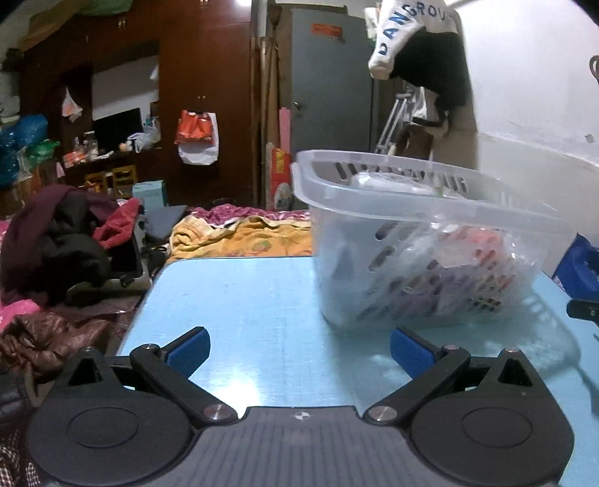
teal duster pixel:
Can't see any teal duster
